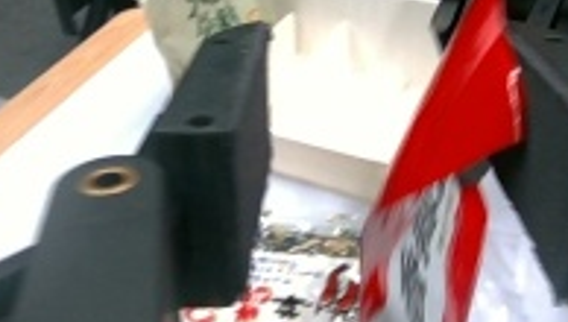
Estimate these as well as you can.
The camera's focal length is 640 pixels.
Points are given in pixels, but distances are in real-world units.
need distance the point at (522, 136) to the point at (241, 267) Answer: 5.2 cm
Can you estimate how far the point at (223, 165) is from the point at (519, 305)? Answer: 31.6 cm
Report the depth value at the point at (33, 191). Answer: 49.5 cm
